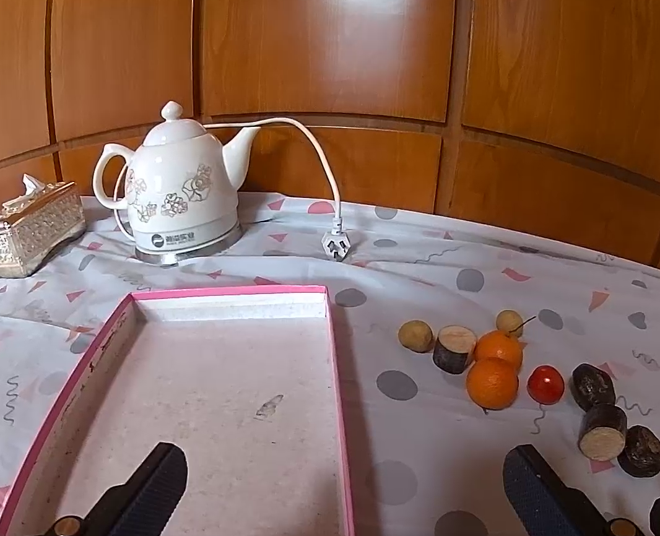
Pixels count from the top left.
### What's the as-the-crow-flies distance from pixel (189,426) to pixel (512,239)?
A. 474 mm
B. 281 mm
A

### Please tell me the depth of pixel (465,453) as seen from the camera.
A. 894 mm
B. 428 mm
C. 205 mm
C

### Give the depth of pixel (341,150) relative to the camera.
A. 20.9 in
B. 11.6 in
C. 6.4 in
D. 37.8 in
A

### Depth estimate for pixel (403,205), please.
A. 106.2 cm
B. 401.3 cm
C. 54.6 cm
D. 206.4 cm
C

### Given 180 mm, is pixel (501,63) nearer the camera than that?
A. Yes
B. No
B

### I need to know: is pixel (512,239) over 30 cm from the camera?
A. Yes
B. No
A

